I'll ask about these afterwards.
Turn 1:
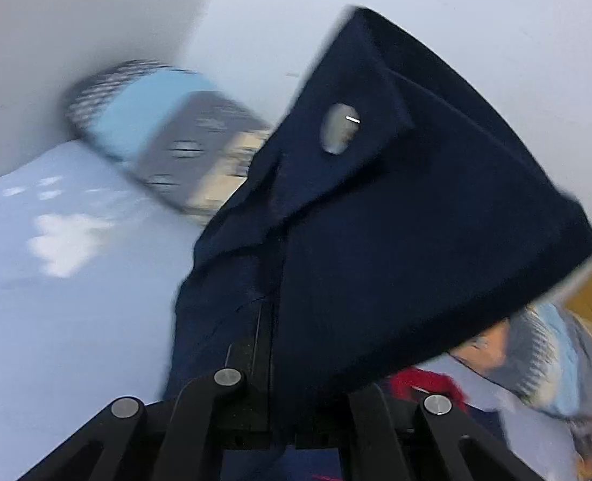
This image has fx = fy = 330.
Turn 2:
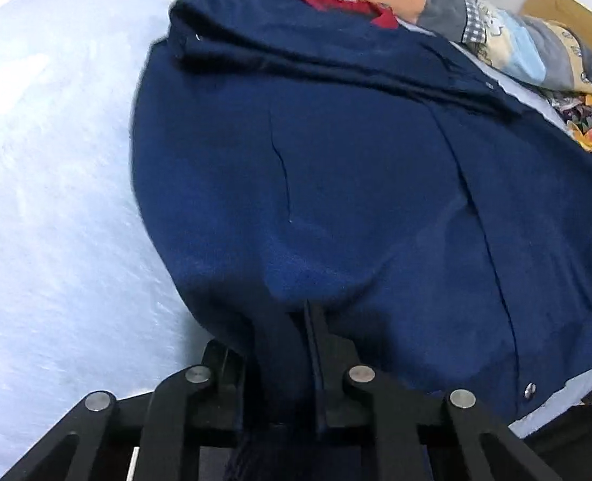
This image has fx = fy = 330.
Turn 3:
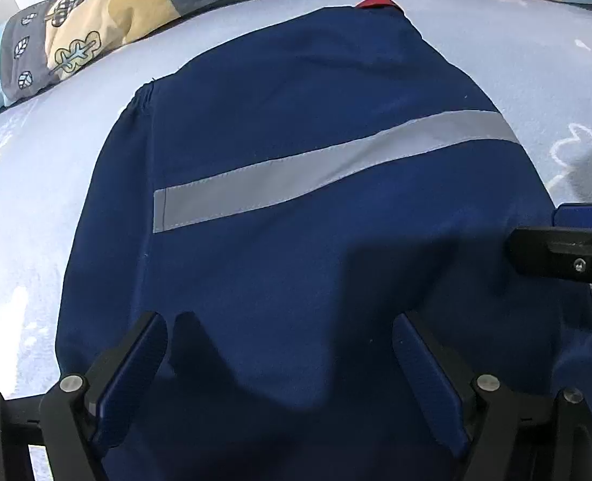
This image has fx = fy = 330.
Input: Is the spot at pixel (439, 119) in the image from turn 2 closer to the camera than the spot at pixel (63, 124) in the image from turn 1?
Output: Yes
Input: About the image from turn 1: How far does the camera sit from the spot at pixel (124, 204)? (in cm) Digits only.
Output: 50.5
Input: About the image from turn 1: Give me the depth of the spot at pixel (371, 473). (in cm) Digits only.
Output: 4.7
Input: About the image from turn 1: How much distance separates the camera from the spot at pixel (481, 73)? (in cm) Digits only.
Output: 80.6
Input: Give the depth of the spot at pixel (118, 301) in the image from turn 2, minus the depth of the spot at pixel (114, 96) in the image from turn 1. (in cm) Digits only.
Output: -35.5
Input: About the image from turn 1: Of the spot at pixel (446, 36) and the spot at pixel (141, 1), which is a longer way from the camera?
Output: spot at pixel (446, 36)
